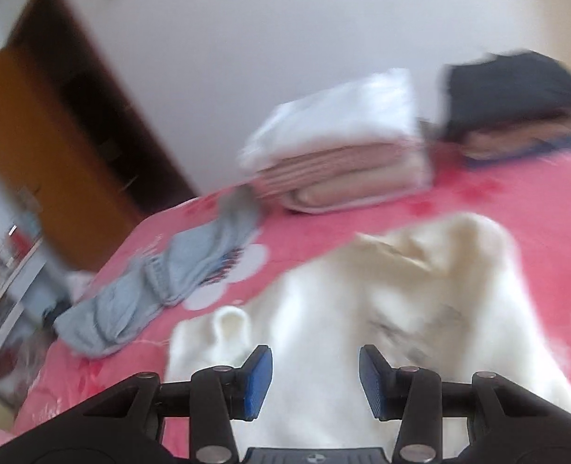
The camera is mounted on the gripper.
Given pixel (177,266) and pixel (248,94), return the one farther from the camera. -> pixel (248,94)
how much farther is pixel (59,169) compared to pixel (132,325)
Use centimeters. -> 131.4
Tell me the distance from the viewpoint to pixel (66,253). Use centimeters. -> 177.7
Which is at less depth: pixel (384,246) or pixel (165,291)? -> pixel (384,246)
